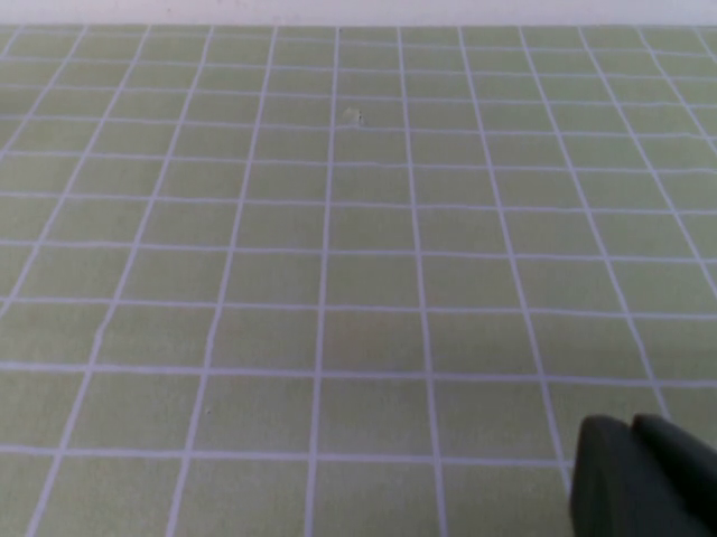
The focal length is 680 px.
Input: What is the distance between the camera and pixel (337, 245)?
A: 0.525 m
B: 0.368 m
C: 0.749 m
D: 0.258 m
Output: B
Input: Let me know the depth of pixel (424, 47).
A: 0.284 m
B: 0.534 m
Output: B
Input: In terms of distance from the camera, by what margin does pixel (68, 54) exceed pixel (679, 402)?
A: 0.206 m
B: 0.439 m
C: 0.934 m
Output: A
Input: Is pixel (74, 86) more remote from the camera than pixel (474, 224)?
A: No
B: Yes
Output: B
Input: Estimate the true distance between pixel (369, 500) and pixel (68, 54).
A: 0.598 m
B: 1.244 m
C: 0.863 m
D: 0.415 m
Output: D
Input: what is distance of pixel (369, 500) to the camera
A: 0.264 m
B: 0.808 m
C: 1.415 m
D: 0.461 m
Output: A
